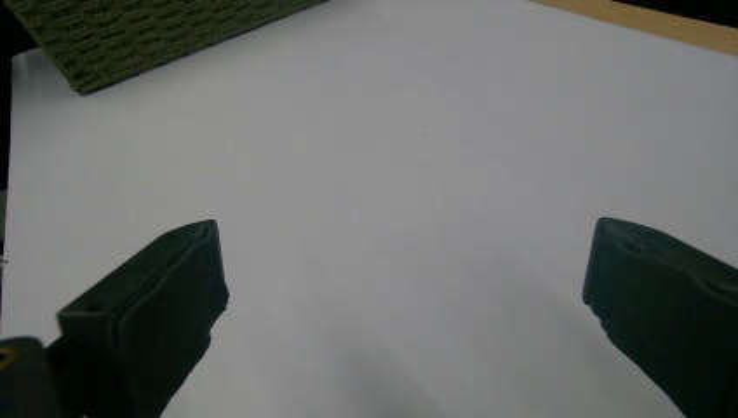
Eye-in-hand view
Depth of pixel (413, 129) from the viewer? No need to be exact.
0.27 meters.
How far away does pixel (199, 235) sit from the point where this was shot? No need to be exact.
0.08 meters.
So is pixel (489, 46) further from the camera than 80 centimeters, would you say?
No.
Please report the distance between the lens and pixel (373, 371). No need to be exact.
0.16 meters.
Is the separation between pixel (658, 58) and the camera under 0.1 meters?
No.
